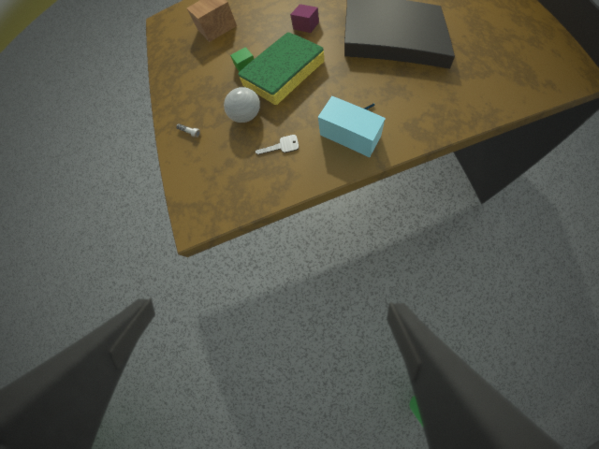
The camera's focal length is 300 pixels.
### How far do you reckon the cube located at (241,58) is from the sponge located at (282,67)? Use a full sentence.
From the cube located at (241,58) to the sponge located at (282,67) it is 6.8 cm.

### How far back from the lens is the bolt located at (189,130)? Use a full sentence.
The estimated depth of the bolt located at (189,130) from the camera is 37.5 cm.

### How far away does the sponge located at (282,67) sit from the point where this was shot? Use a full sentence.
The image puts the sponge located at (282,67) at a depth of 36.0 cm.

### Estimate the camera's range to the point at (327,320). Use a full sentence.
The point at (327,320) sits 104.9 cm from the camera.

